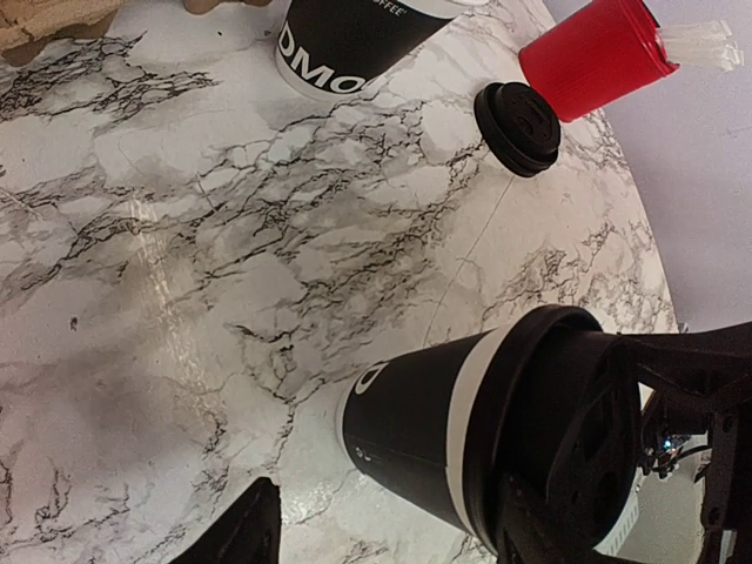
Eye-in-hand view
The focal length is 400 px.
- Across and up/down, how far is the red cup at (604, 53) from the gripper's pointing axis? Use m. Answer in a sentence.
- The gripper should go 0.215 m right and 0.172 m up.
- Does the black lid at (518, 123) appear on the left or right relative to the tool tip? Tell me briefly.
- right
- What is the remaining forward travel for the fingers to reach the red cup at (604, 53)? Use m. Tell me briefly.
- 0.307 m more.
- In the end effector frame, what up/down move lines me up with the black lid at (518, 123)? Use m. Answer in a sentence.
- The black lid at (518, 123) is 0.088 m up.
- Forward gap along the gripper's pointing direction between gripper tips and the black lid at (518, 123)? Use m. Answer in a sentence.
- That'd be 0.253 m.
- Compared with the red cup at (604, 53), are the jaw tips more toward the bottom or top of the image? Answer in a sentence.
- The jaw tips are nearer the bottom of the image than the red cup at (604, 53).
